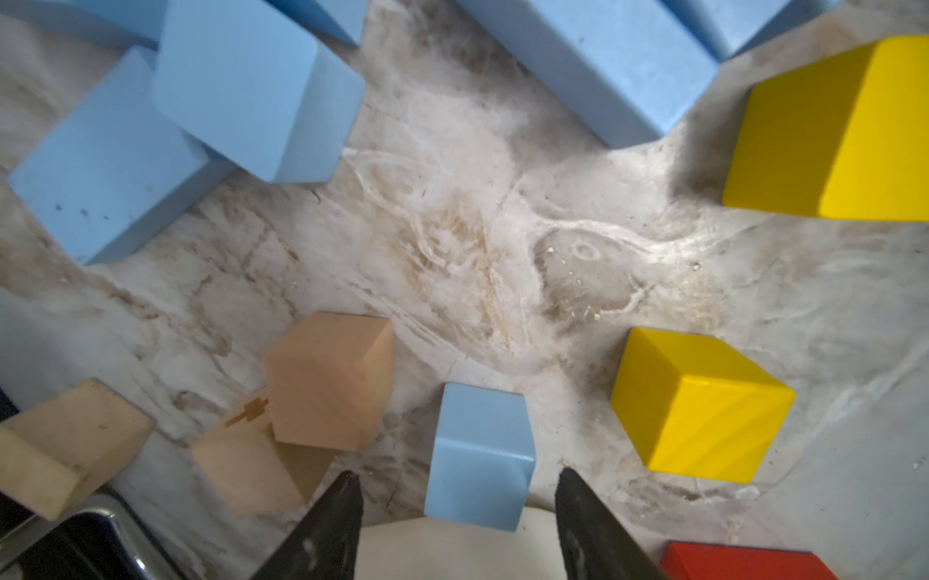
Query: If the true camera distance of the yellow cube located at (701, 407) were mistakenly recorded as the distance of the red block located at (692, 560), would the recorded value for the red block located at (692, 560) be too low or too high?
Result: Too low.
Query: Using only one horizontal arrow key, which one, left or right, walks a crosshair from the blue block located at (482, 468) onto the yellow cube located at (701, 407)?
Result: Right.
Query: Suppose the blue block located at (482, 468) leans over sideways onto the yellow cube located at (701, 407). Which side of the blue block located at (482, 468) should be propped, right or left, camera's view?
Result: Right.
